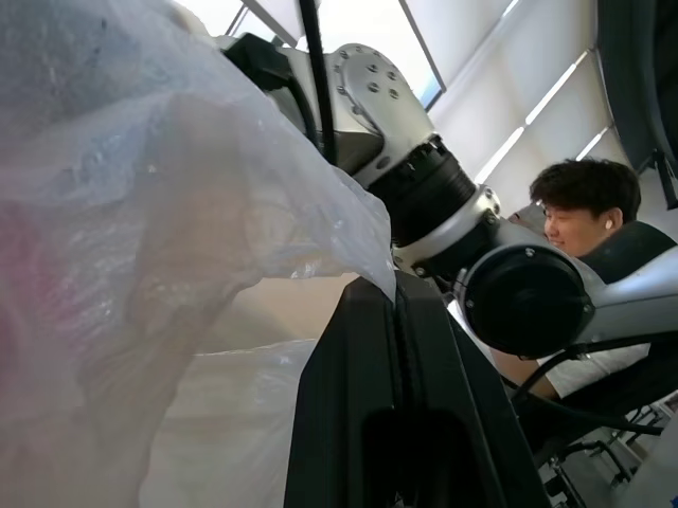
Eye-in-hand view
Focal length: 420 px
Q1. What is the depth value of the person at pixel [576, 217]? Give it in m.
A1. 0.906 m

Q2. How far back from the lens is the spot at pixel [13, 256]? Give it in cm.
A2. 10.9 cm

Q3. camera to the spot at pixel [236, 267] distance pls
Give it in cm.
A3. 11.3 cm

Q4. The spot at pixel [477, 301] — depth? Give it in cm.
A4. 21.5 cm

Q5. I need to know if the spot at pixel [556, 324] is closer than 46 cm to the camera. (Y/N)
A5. Y

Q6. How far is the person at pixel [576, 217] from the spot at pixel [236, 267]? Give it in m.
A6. 0.964 m

